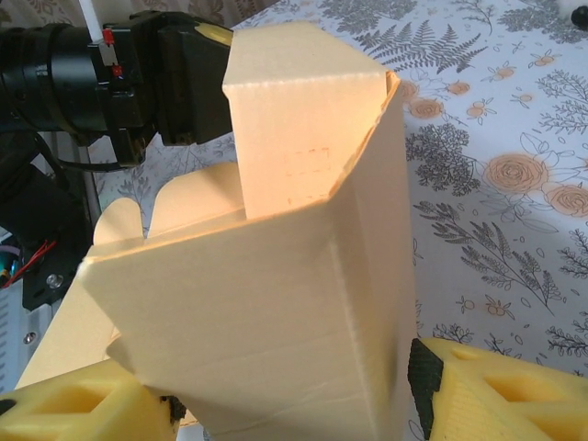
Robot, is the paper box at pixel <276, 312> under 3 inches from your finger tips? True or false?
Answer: True.
